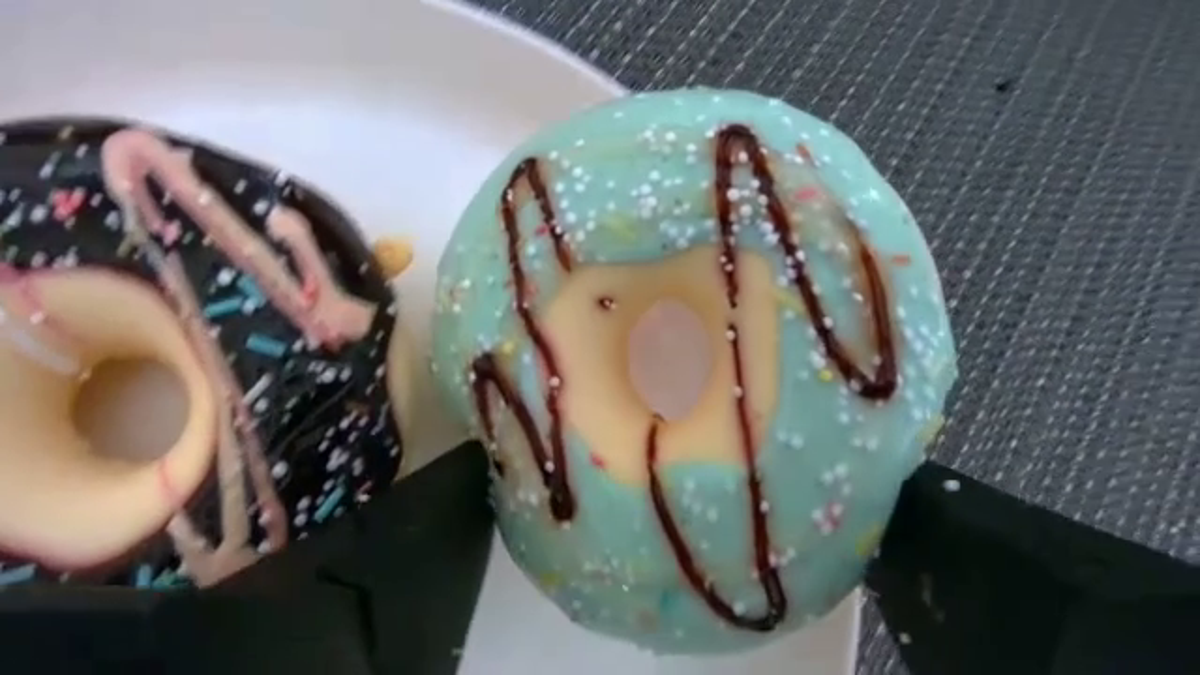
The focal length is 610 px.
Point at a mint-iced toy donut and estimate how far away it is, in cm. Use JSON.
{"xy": [694, 344], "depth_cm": 8.2}
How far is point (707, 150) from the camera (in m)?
0.08
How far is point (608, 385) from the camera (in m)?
0.08
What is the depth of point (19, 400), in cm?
8.3
